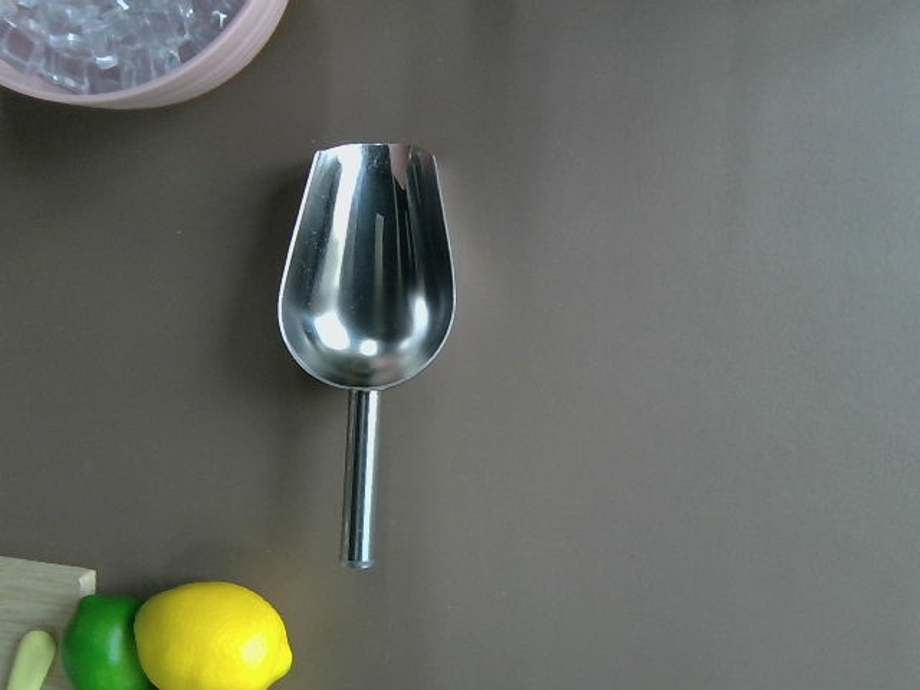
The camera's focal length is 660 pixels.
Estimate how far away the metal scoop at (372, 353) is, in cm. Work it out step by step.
Real size: about 8.0 cm
Edges: (282, 333), (425, 366)
Size in pixels = sqrt((425 - 282)^2 + (366 - 333)^2) = 147 px
Depth = focal length * real size / size in pixels = 660 * 8.0 / 147 = 35.9 cm
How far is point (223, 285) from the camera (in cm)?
40.8
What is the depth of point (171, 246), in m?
0.409
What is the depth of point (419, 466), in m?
0.406
